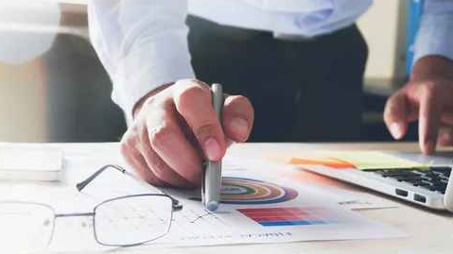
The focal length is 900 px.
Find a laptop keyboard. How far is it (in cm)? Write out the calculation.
Location: (418, 177)
Edge pixels: (363, 170), (447, 180)
Apparent size = √((447 - 363)² + (180 - 170)²) = 85 px
Actual size ≈ 9.4 cm
Depth = focal length × actual size / apparent size = 900 × 9.4 / 85 = 99.5 cm
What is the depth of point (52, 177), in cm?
97.9
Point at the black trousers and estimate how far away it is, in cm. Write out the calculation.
Location: (287, 78)
Edge pixels: (188, 42), (360, 105)
Apparent size = √((360 - 188)² + (105 - 42)²) = 183 px
Actual size ≈ 34.8 cm
Depth = focal length × actual size / apparent size = 900 × 34.8 / 183 = 171.1 cm
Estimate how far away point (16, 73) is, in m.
2.448
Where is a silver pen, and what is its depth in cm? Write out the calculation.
Location: (213, 166)
Edge pixels: (210, 210), (218, 84)
Apparent size = √((218 - 210)² + (210 - 84)²) = 126 px
Actual size ≈ 12.4 cm
Depth = focal length × actual size / apparent size = 900 × 12.4 / 126 = 88.6 cm
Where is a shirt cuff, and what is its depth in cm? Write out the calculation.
Location: (148, 72)
Edge pixels: (112, 97), (186, 45)
Apparent size = √((186 - 112)² + (97 - 45)²) = 90 px
Actual size ≈ 11.9 cm
Depth = focal length × actual size / apparent size = 900 × 11.9 / 90 = 119.0 cm
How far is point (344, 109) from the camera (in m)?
1.819
